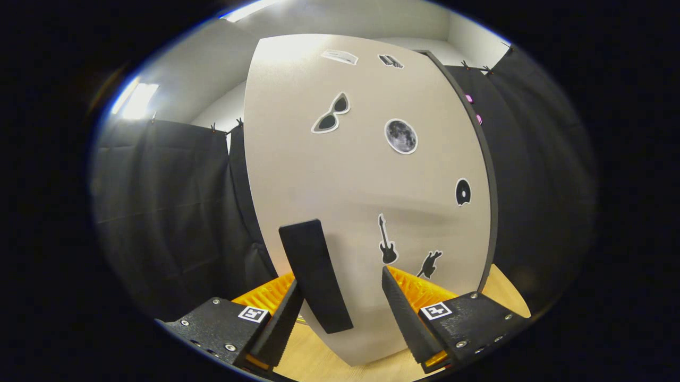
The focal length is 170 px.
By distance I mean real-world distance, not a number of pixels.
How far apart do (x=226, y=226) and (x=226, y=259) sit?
229 mm

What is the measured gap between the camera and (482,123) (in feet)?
1.816

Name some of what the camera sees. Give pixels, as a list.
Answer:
- guitar [388,240]
- cat [430,263]
- moon [401,137]
- shoe cabinet door [366,175]

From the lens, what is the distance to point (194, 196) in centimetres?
69.9

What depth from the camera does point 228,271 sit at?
0.761 meters

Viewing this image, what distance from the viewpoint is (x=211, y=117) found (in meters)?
1.453

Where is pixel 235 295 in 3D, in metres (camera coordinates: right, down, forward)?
(-0.659, 0.672, 0.730)

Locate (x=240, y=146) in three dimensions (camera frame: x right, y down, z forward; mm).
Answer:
(-637, -367, 893)

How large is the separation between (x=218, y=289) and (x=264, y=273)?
0.340 meters

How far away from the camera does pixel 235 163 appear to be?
2.984ft

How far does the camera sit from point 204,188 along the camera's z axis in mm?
776

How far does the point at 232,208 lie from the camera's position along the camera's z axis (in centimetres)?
90.4

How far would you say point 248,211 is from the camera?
906 mm

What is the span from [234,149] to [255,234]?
0.623m

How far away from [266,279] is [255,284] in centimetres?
9.3
